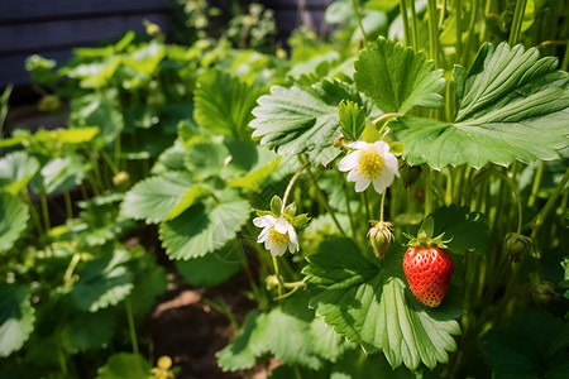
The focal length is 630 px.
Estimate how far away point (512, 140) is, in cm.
28.4
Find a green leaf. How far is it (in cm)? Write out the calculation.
Position in the image: (378, 306)
Endpoints: (309, 257), (448, 355)
Size in pixels = √((448 − 309)² + (355 − 257)²) = 170 px
True size ≈ 8.3 cm
Depth = focal length × true size ÷ size in pixels = 630 × 8.3 ÷ 170 = 30.8 cm
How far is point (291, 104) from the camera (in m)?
0.337
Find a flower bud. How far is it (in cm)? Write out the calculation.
Position in the image: (381, 238)
Endpoints: (379, 257), (382, 222)
Size in pixels = √((382 − 379)² + (257 − 222)²) = 35 px
True size ≈ 1.6 cm
Depth = focal length × true size ÷ size in pixels = 630 × 1.6 ÷ 35 = 28.8 cm
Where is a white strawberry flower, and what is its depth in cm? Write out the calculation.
Position in the image: (369, 166)
Endpoints: (343, 158), (398, 172)
Size in pixels = √((398 − 343)² + (172 − 158)²) = 57 px
True size ≈ 2.5 cm
Depth = focal length × true size ÷ size in pixels = 630 × 2.5 ÷ 57 = 27.6 cm
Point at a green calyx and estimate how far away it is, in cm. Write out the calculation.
Position in the image: (286, 214)
Endpoints: (256, 210), (309, 221)
Size in pixels = √((309 − 256)² + (221 − 210)²) = 54 px
True size ≈ 2.6 cm
Depth = focal length × true size ÷ size in pixels = 630 × 2.6 ÷ 54 = 30.3 cm
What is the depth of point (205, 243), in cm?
41.8
